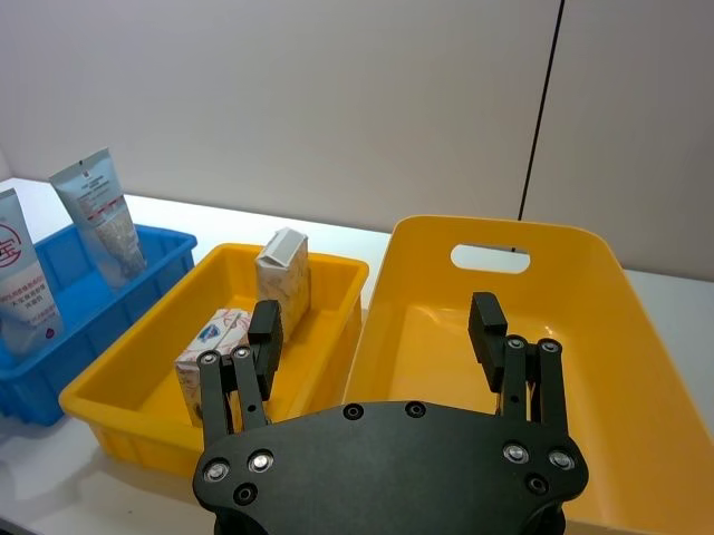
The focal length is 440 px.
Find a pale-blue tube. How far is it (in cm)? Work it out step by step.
Pixel: (102, 212)
Edges: (80, 234), (128, 209)
Apparent size = sqrt((128 - 80)**2 + (234 - 209)**2) = 54 px
True size ~ 5.4 cm
Depth = focal length * true size / apparent size = 440 * 5.4 / 54 = 44.0 cm
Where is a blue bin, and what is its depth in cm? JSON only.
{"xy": [155, 250], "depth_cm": 53.0}
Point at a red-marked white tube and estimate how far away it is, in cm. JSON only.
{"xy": [23, 284], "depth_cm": 38.1}
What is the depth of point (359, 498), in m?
0.100
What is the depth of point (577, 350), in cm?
43.9
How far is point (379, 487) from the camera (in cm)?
10.2
